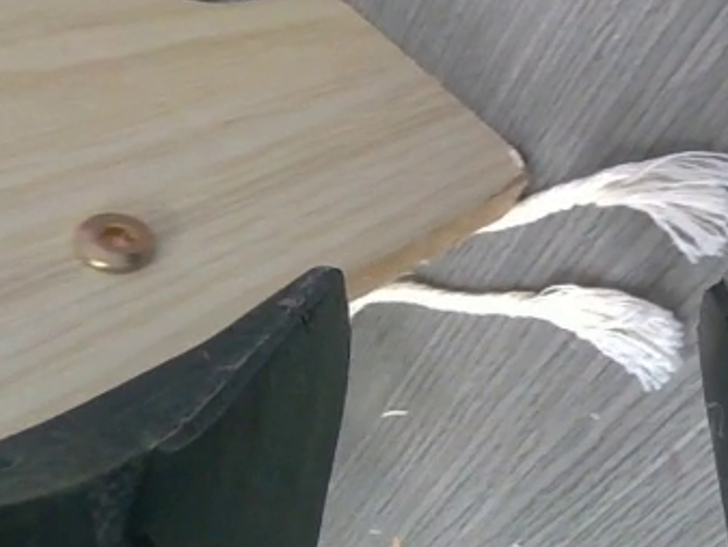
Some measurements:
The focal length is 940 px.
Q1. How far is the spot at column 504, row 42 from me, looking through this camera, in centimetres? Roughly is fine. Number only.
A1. 21

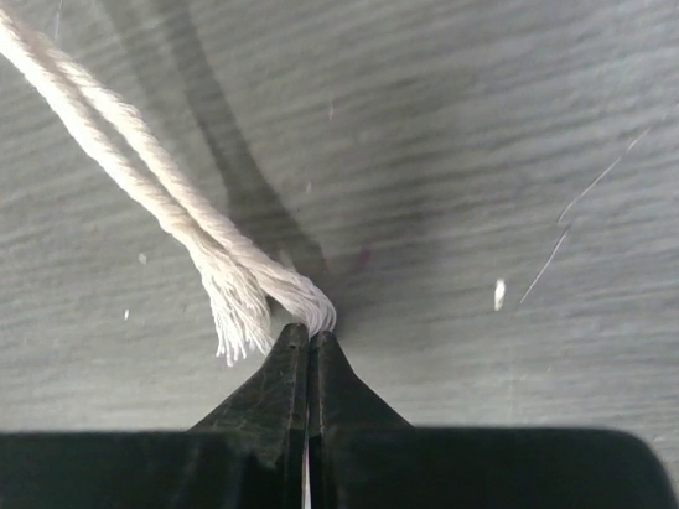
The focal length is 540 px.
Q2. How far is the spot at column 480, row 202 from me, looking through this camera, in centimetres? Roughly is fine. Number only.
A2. 12

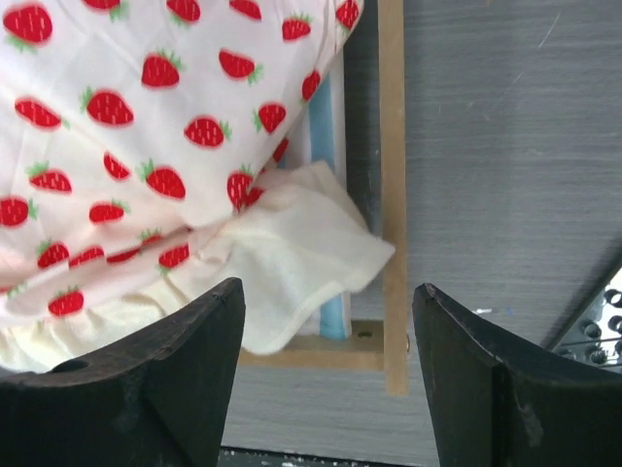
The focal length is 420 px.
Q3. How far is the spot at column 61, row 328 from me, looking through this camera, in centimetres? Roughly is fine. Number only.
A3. 23

